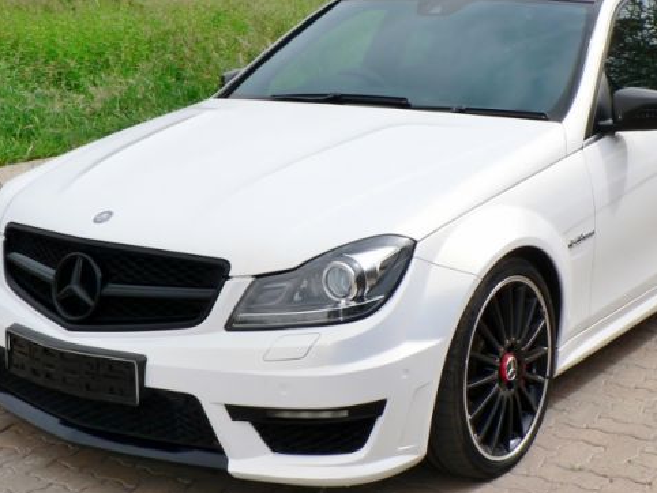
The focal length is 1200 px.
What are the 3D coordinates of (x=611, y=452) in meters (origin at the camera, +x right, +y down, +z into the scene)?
(0.98, 0.71, 4.17)

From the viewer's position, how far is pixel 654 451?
418cm

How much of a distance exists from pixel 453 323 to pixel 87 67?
829 cm

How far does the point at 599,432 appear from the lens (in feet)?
14.3

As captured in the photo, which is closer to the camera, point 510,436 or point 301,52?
point 510,436

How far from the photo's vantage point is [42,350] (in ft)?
12.2

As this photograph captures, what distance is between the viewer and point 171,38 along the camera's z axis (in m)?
12.2

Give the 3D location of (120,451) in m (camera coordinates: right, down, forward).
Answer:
(-0.62, 0.61, 3.63)

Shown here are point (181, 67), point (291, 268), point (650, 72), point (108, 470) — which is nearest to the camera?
point (291, 268)

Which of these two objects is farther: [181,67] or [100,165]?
[181,67]

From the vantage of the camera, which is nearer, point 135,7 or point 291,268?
point 291,268

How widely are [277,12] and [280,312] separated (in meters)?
11.2

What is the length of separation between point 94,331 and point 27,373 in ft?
1.09

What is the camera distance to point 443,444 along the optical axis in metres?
3.72

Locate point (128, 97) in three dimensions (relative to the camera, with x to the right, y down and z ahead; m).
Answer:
(-1.76, -1.32, 10.53)

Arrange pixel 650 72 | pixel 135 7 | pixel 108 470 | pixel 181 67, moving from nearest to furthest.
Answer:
1. pixel 108 470
2. pixel 650 72
3. pixel 181 67
4. pixel 135 7

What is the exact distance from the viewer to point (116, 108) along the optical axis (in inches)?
403

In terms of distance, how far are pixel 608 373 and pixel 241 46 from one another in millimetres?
7981

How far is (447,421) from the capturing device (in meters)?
3.66

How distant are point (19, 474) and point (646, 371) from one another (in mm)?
2544

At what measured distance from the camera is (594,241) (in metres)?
4.31

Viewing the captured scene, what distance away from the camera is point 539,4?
497cm

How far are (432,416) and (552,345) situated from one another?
717mm
